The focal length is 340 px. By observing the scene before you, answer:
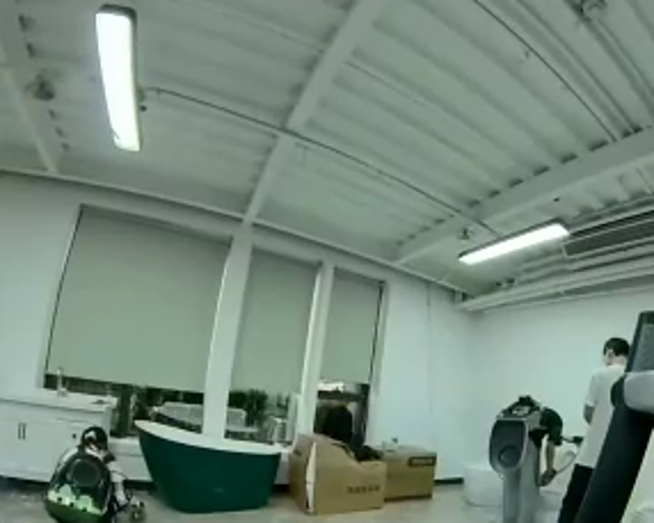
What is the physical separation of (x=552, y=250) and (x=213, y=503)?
401.0cm

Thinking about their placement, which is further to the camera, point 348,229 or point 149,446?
point 348,229

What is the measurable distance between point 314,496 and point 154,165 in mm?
3222

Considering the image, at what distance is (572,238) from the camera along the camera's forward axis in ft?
8.741

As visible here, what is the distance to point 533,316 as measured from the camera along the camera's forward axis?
3600 millimetres

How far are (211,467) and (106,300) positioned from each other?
1.856 meters

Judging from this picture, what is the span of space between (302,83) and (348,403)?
3.095 meters

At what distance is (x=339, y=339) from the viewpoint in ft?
12.634

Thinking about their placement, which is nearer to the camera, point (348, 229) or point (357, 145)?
point (357, 145)

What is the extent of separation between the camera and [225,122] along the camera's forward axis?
2596mm

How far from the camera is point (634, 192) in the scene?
6.865 feet

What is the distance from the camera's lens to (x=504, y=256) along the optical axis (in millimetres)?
3595

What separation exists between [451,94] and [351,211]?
1.674 metres

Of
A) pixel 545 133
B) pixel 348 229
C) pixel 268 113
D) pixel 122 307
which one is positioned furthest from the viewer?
pixel 348 229

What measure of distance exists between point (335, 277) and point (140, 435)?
8.315 feet

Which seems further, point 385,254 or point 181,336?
point 385,254

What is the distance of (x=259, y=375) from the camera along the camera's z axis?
3487mm

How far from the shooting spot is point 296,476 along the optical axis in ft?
8.966

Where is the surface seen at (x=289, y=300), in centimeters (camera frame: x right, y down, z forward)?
(-41.3, 40.9, 382.9)

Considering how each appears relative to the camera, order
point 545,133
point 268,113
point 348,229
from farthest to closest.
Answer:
point 348,229, point 268,113, point 545,133

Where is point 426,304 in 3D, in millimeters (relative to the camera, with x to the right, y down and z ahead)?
(1242, 514, 4250)

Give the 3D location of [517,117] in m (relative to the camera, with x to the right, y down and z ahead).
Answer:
(1.098, -0.952, 1.969)

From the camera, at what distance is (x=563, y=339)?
3.136m
